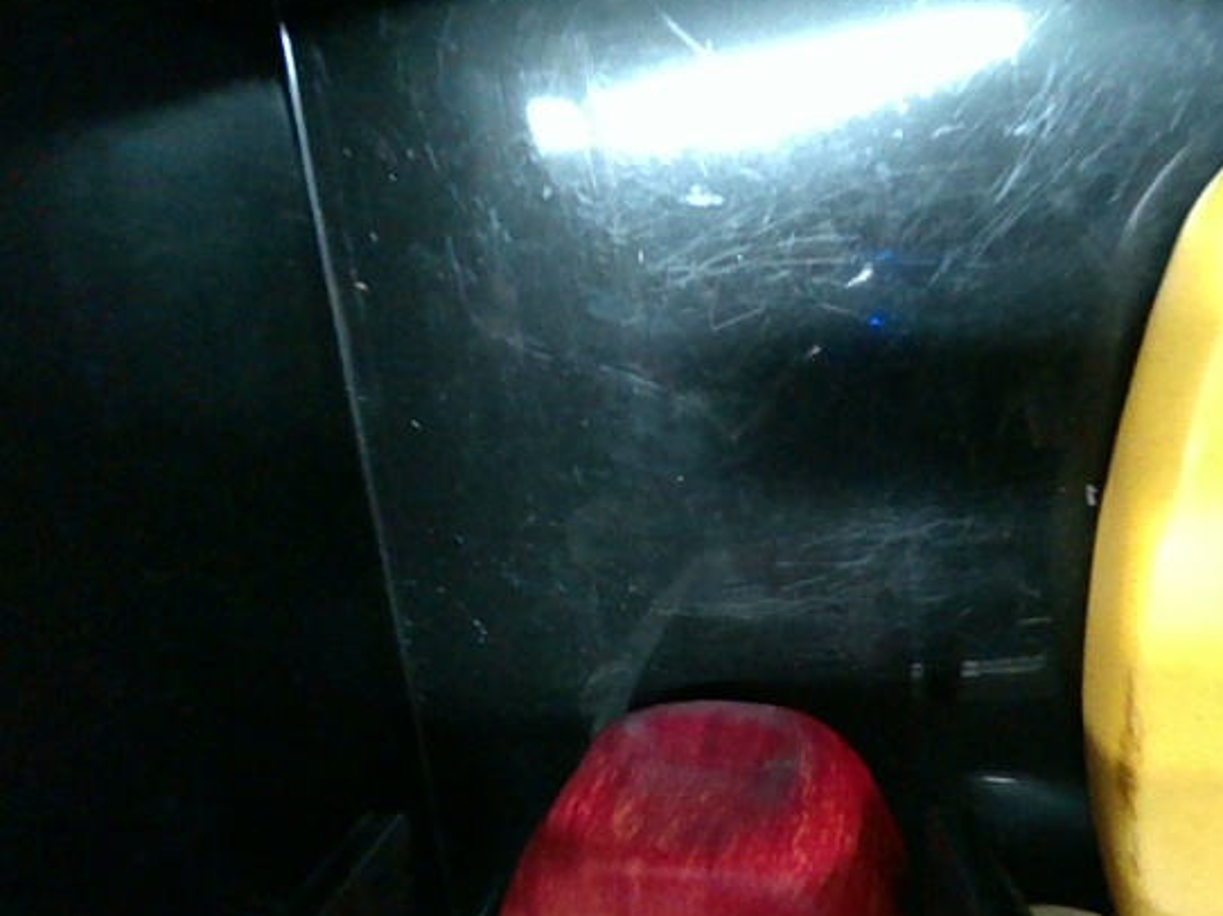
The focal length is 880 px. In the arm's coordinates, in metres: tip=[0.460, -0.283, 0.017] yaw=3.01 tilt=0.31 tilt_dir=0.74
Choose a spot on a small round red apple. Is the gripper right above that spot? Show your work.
Small round red apple: at (702, 874)
Spot straight below the gripper: (674, 829)
Gap right in the image ~ 0.013 m
Gap up in the image ~ 0.021 m (measured in the arm's xy plane; from this camera angle, the point appears below the landing spot)
Image right, in the arm's axes = (cos(yaw), sin(yaw)) = (cos(3.01), sin(3.01)) = (-0.991, 0.131)
Image up, in the arm's axes = (-sin(yaw), cos(yaw)) = (-0.131, -0.991)
Move = gap right * image right + gap up * image up = 0.013 * (-0.991, 0.131) + 0.021 * (-0.131, -0.991) = (-0.016, -0.019) m
New position = tip + move = (0.460, -0.283) + (-0.016, -0.019) = (0.444, -0.302) m
Length of the move = sqrt((-0.016)**2 + (-0.019)**2) = 0.025 m
Lined up (within 0.02 m)? 0.025 >= 0.02, so no
